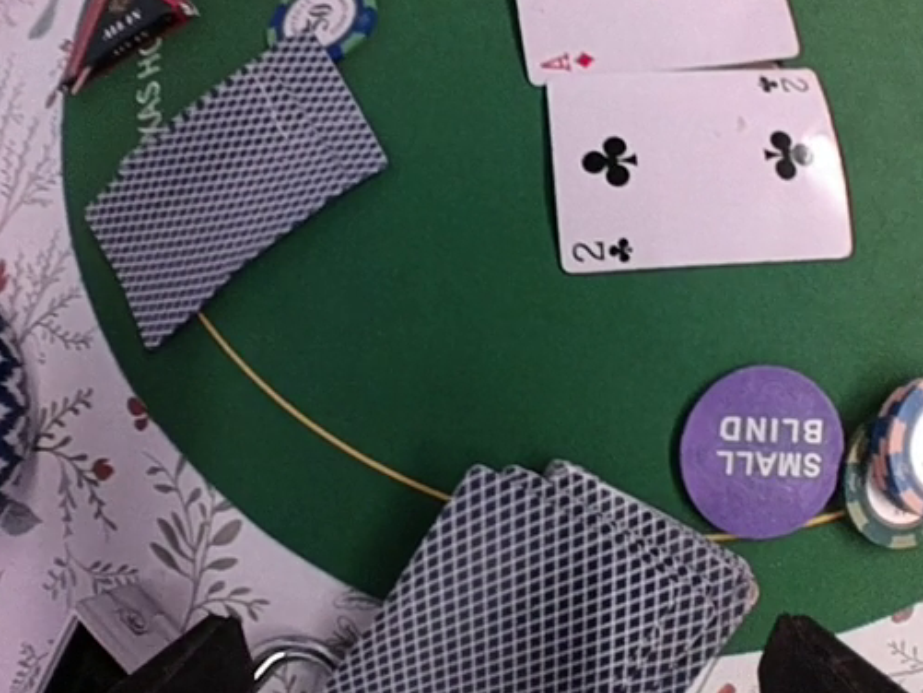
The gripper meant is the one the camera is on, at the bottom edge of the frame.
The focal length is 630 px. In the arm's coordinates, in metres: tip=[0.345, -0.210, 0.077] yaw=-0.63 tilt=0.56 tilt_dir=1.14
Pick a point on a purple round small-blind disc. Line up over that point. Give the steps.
Purple round small-blind disc: pixel (761, 437)
Going straight down, the gripper lands at: (533, 582)
Error right in the picture: about 0.059 m
Error up in the picture: about 0.032 m
Picture right, in the arm's axes = (cos(yaw), sin(yaw)) = (cos(-0.63), sin(-0.63)) = (0.808, -0.589)
Picture up, in the arm's axes = (-sin(yaw), cos(yaw)) = (0.589, 0.808)
Move = error right * picture right + error up * picture up = 0.059 * (0.808, -0.589) + 0.032 * (0.589, 0.808) = (0.067, -0.009) m
Goal = tip + move = (0.345, -0.210) + (0.067, -0.009) = (0.412, -0.219) m
Length of the move = sqrt(0.067^2 + (-0.009)^2) = 0.068 m
Lined up before the move (within 0.02 m)? 0.068 >= 0.02, so no
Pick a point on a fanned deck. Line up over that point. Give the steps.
Fanned deck: pixel (546, 625)
Going straight down, the gripper lands at: (533, 582)
Error right in the picture: about 0.003 m
Error up in the picture: about -0.011 m
Picture right, in the arm's axes = (cos(yaw), sin(yaw)) = (cos(-0.63), sin(-0.63)) = (0.808, -0.589)
Picture up, in the arm's axes = (-sin(yaw), cos(yaw)) = (0.589, 0.808)
Move = error right * picture right + error up * picture up = 0.003 * (0.808, -0.589) + (-0.011) * (0.589, 0.808) = (-0.004, -0.011) m
Goal = tip + move = (0.345, -0.210) + (-0.004, -0.011) = (0.341, -0.221) m
Length of the move = sqrt((-0.004)^2 + (-0.011)^2) = 0.012 m
Lined up before the move (within 0.02 m)? 0.012 < 0.02, so yes
